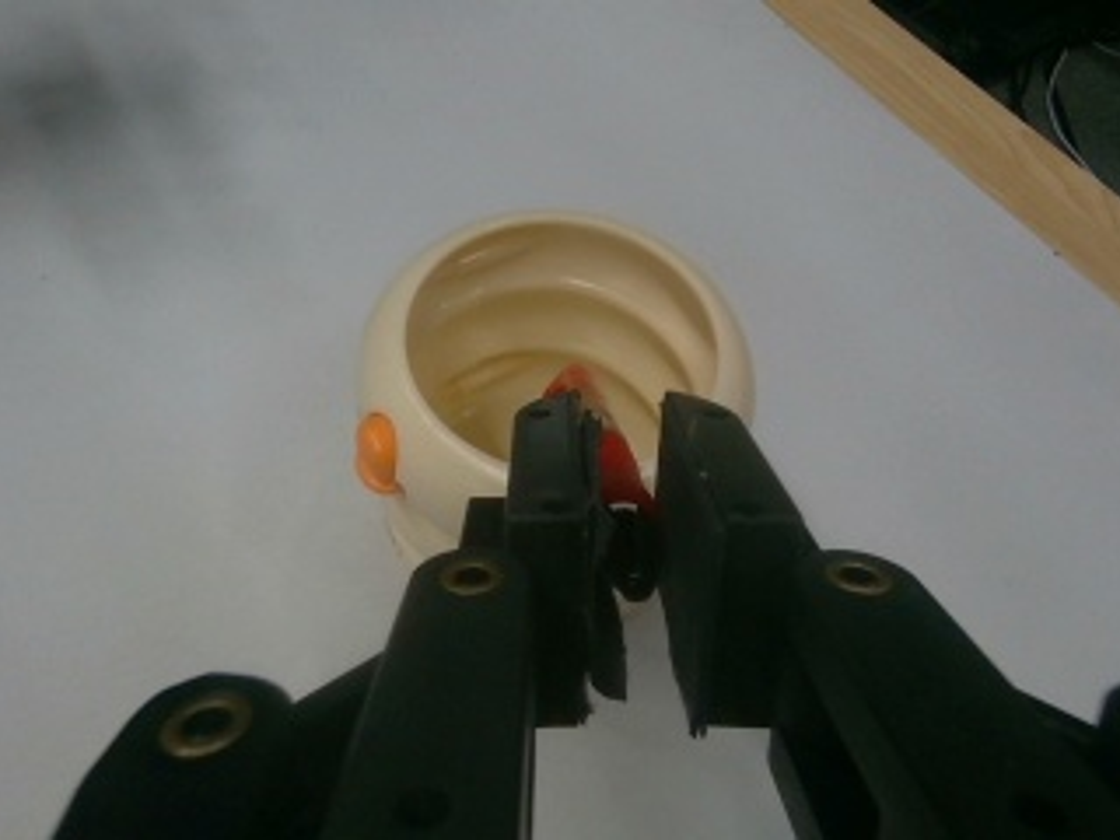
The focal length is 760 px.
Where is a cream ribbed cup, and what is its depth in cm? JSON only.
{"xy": [460, 376], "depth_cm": 22.9}
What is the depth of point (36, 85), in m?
0.365
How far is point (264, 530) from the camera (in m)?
0.259
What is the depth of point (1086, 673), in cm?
25.7
